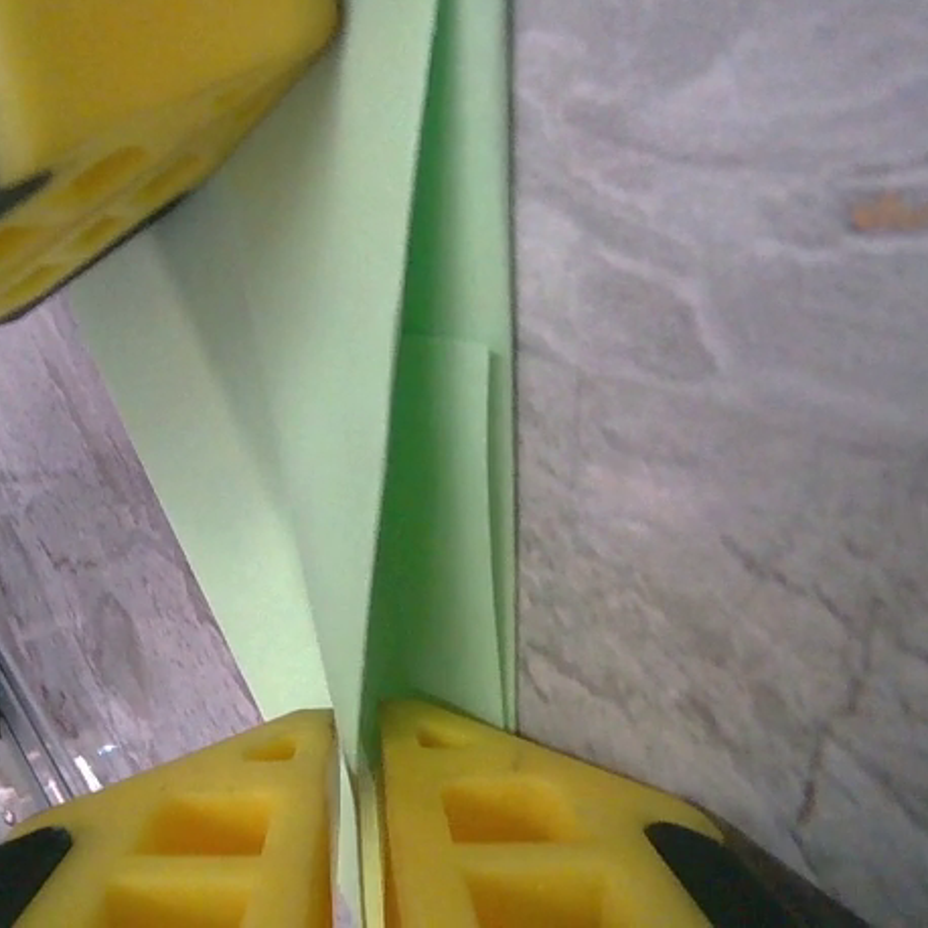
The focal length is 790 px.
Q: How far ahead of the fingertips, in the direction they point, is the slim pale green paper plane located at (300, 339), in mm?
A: 17 millimetres
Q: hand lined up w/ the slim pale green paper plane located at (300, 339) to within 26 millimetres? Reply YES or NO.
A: NO
